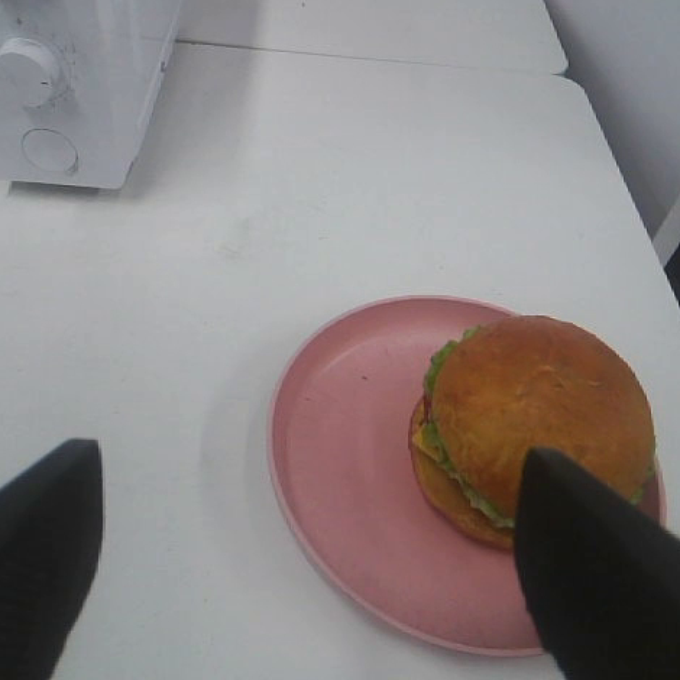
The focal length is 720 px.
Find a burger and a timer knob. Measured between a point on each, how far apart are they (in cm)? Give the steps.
Burger: at (525, 382), depth ≈ 31.8 cm
Timer knob: at (26, 73), depth ≈ 43.1 cm
Gap in the image plane ≈ 31.4 cm
Depth gap = 43.1 − 31.8 = 11.3 cm
Distance = √(gap in the image plane² + depth gap²) = √(31.4² + 11.3²) = 33.4 cm
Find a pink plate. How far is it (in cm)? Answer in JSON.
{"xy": [358, 514], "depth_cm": 36.7}
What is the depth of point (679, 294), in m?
0.673
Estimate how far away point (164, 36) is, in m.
0.615
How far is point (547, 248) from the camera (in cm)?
52.9
